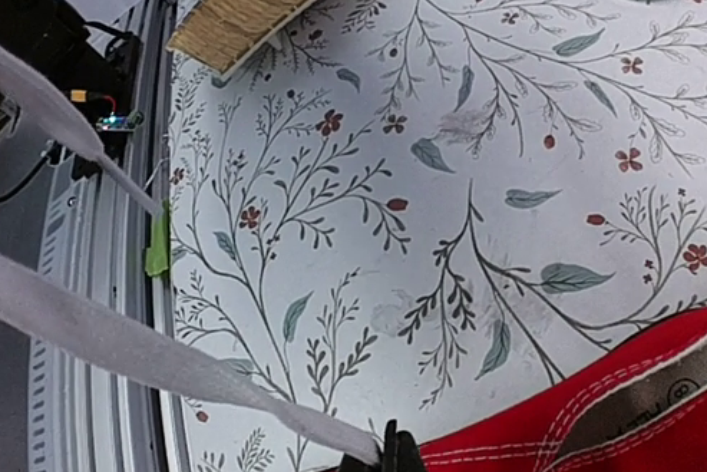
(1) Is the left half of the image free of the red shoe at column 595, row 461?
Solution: Yes.
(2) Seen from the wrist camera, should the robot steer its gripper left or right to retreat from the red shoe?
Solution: Left.
